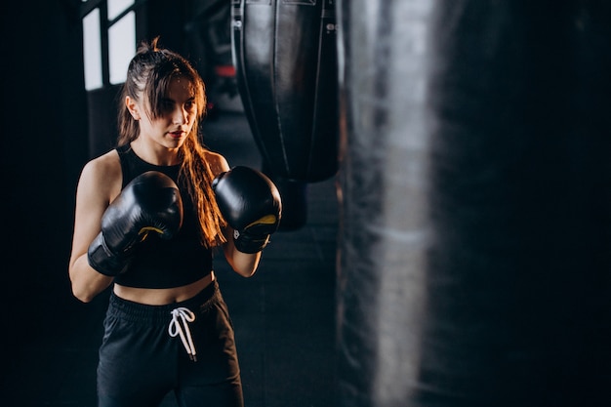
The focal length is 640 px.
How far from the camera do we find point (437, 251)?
0.86 meters

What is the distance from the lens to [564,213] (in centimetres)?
85

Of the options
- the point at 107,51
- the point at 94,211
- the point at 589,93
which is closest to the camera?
the point at 589,93

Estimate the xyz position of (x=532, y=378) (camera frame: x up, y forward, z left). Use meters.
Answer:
(-0.24, 0.88, -0.31)

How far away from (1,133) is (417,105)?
248cm

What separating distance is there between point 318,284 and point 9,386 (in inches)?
86.0

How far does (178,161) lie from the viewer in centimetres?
162

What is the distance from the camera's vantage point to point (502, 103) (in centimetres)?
82

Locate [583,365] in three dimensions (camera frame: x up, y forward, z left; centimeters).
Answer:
(-23, 90, -39)

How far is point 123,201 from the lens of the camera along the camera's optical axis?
4.57ft

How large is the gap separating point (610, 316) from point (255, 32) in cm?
200

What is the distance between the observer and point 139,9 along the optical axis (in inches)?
258

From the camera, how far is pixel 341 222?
1054 millimetres

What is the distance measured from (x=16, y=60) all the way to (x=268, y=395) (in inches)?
74.6

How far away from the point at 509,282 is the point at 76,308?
316cm

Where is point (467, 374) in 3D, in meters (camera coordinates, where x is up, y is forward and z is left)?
(-0.23, 0.88, -0.22)

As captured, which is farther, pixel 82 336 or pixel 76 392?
pixel 82 336

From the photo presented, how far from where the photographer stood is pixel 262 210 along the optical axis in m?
1.48

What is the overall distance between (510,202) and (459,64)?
191 millimetres

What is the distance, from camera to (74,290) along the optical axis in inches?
59.6

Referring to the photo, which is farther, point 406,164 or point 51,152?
point 51,152

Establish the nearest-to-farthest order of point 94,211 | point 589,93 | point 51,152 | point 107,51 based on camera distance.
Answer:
point 589,93, point 94,211, point 51,152, point 107,51

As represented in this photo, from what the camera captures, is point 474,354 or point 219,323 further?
point 219,323
